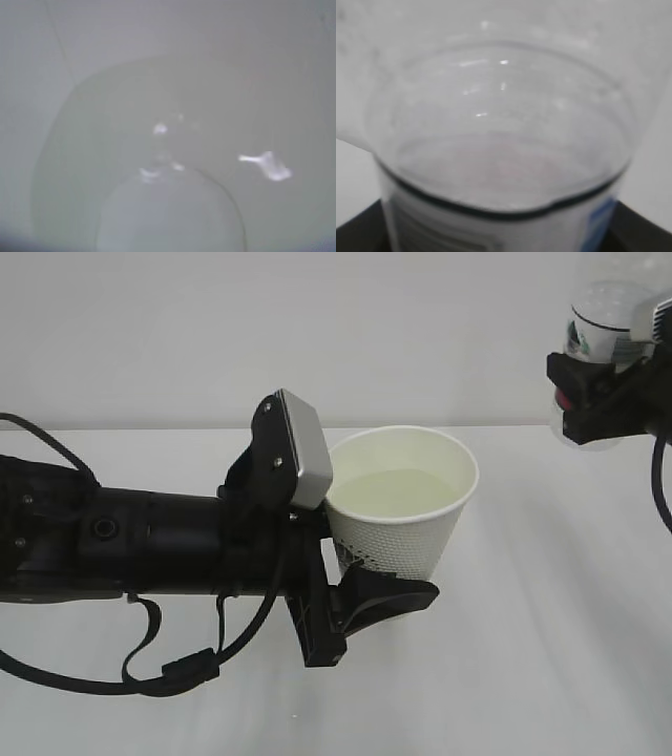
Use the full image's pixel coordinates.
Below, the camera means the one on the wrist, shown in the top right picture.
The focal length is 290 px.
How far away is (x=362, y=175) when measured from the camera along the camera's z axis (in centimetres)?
42.9

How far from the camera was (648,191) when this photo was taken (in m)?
0.370

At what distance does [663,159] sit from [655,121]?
49 millimetres

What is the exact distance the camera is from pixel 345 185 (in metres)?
0.407

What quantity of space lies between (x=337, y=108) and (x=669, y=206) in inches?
19.63

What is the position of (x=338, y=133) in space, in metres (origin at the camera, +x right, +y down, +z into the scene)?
(-0.282, 0.013, 0.501)

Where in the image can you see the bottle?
(501, 129)

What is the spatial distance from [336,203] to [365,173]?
2.54 inches

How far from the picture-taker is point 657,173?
356 millimetres

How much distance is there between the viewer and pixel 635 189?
1.228 feet

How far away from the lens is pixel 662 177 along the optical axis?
1.172 ft

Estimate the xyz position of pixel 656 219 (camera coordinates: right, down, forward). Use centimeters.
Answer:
(19.1, 11.7, 38.3)

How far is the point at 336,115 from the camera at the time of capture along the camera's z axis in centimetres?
48.2

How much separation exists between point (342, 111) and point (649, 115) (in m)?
0.446

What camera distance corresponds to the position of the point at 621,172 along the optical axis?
0.362 meters
